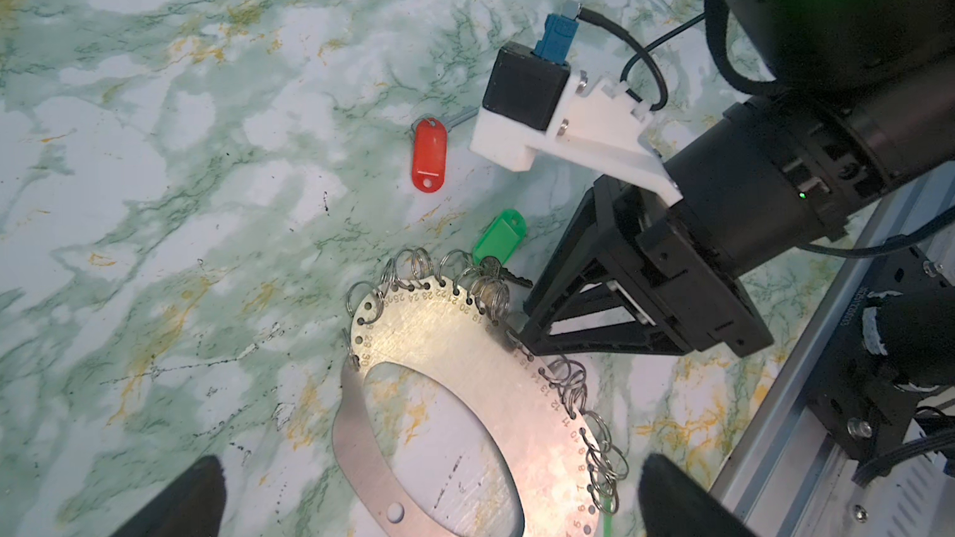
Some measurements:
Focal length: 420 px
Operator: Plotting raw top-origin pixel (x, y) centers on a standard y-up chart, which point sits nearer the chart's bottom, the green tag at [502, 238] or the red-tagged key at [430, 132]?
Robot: the red-tagged key
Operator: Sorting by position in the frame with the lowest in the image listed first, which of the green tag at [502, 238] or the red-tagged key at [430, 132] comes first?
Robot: the green tag
